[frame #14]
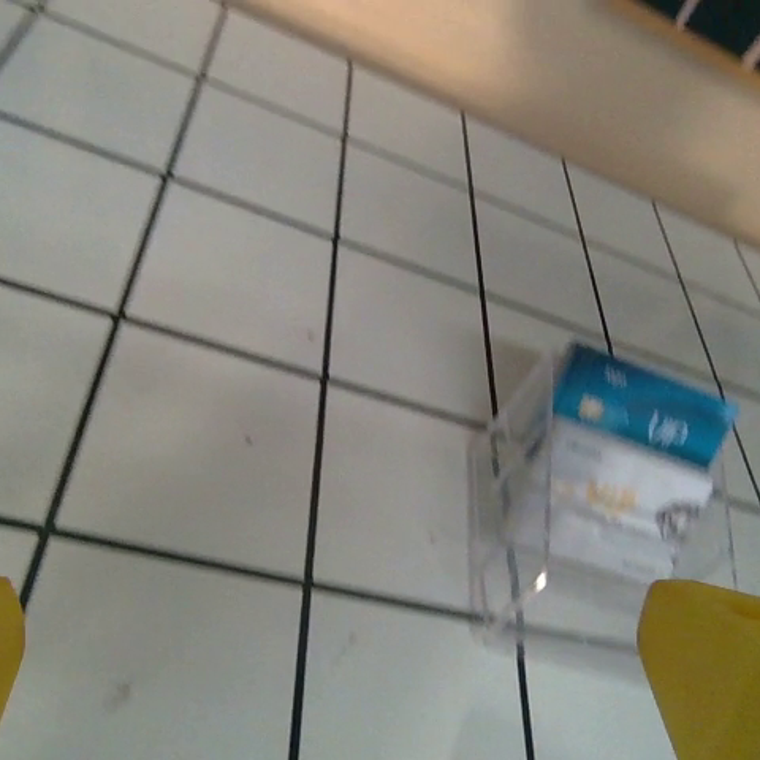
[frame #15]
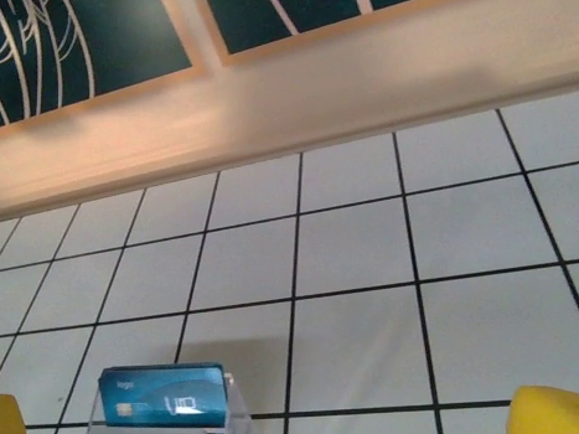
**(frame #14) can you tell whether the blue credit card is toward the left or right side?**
Right

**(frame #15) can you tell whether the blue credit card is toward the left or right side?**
Left

